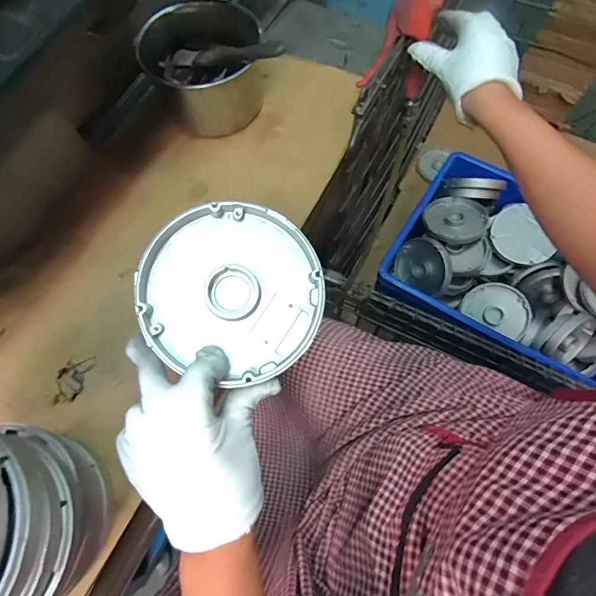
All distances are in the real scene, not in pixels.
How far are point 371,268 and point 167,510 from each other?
93.6 cm

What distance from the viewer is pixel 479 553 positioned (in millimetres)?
187

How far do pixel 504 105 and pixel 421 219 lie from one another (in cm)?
50.4

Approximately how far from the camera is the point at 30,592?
0.815 feet

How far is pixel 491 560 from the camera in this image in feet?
0.586

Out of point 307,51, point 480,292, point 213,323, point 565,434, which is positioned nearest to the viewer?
point 565,434

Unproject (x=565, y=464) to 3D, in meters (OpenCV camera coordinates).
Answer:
(0.143, 0.089, 0.210)

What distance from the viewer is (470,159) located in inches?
36.24

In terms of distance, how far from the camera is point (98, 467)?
1.184 ft

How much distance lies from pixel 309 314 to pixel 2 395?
1.090 ft

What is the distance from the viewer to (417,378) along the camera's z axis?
0.472 m

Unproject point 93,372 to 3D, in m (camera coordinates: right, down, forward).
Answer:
(-0.213, 0.077, 0.407)

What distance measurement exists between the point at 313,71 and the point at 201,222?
358 mm

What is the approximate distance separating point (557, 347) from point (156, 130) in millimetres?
868

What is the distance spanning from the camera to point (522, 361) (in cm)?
71.5

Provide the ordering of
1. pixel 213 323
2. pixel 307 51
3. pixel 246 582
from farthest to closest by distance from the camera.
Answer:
1. pixel 307 51
2. pixel 213 323
3. pixel 246 582

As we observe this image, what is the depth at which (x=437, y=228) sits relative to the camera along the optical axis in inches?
34.41

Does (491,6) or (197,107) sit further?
(491,6)

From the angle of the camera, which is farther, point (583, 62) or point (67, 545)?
point (583, 62)

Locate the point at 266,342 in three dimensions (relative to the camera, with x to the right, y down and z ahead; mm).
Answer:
(-25, 35, 310)

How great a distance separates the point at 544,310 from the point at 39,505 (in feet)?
3.341

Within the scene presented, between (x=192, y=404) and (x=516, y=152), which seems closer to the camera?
(x=192, y=404)

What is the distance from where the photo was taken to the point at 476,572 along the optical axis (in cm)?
18.1
